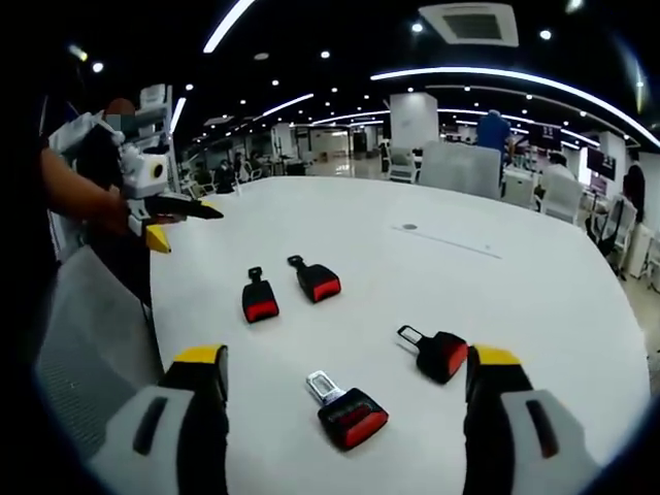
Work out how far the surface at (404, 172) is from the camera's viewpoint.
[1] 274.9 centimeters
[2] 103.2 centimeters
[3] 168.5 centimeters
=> 1
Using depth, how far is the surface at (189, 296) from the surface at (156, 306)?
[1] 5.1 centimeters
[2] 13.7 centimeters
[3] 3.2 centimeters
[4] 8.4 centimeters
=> 4
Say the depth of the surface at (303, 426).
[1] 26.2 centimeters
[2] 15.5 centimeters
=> 2
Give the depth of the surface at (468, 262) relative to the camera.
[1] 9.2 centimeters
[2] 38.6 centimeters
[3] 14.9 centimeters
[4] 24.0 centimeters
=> 2
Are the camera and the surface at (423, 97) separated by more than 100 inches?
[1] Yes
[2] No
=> 1
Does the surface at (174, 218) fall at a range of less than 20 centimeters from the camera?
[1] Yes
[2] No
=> 2
